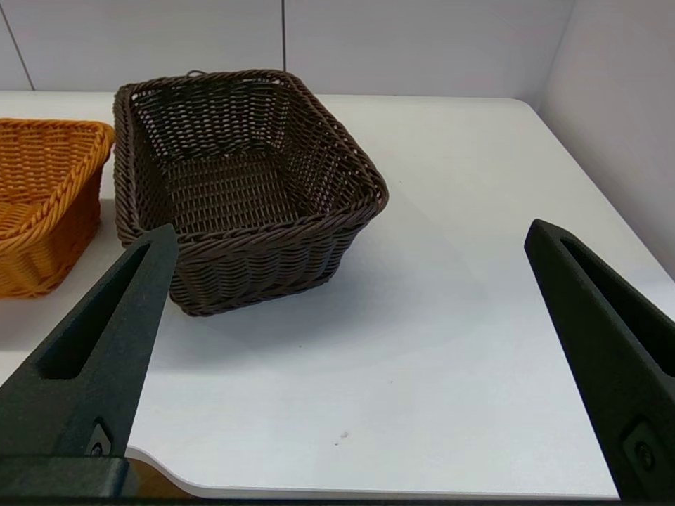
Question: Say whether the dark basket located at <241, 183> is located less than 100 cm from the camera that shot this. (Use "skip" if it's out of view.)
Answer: yes

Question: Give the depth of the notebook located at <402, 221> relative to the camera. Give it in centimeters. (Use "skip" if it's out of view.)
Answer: skip

